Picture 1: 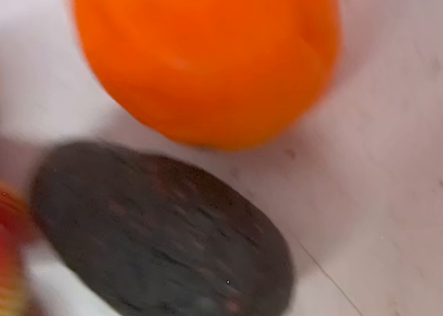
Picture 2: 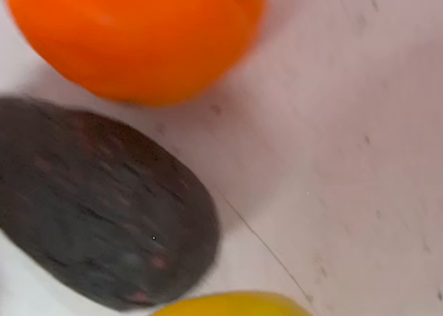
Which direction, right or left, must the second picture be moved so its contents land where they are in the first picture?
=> Right.
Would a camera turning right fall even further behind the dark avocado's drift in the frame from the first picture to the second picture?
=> Yes.
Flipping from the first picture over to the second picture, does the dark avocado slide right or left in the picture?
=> Left.
